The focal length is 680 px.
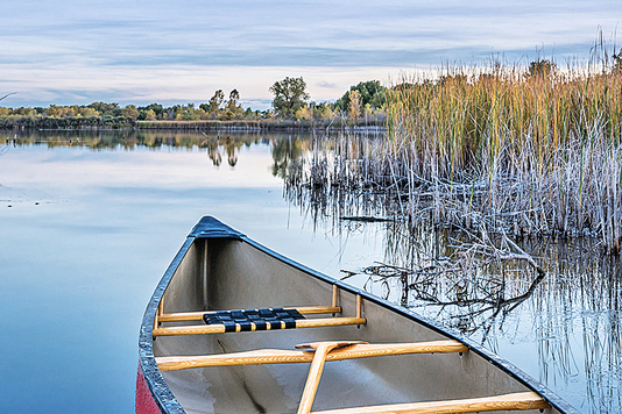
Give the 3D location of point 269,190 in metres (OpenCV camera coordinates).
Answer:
(-0.95, -0.39, 15.51)

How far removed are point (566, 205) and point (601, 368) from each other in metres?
4.41

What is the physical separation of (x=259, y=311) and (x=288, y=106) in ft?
220

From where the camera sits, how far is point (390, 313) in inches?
151

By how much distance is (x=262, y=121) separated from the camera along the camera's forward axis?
195 ft

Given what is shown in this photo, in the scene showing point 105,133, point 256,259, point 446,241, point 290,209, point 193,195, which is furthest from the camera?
point 105,133

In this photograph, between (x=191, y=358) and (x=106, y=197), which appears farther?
(x=106, y=197)

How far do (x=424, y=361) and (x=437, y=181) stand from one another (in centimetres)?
624

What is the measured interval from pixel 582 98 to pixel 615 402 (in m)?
6.08

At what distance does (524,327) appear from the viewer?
5271 mm

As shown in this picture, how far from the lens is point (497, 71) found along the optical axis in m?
11.7

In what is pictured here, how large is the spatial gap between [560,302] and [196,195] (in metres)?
10.2

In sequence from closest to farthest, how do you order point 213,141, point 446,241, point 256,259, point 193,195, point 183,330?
point 183,330
point 256,259
point 446,241
point 193,195
point 213,141

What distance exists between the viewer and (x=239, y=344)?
456 cm

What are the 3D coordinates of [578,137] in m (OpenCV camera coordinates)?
(3.37, -0.90, 9.10)

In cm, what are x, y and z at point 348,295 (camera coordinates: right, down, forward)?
(22, 54, 424)

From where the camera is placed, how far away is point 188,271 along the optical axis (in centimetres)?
546

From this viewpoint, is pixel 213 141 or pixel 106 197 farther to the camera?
pixel 213 141

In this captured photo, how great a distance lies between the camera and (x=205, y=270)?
5826 mm

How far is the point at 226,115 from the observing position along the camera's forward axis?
224 ft

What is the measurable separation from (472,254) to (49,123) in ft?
172

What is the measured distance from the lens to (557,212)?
8.59 metres

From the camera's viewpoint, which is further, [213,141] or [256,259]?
[213,141]
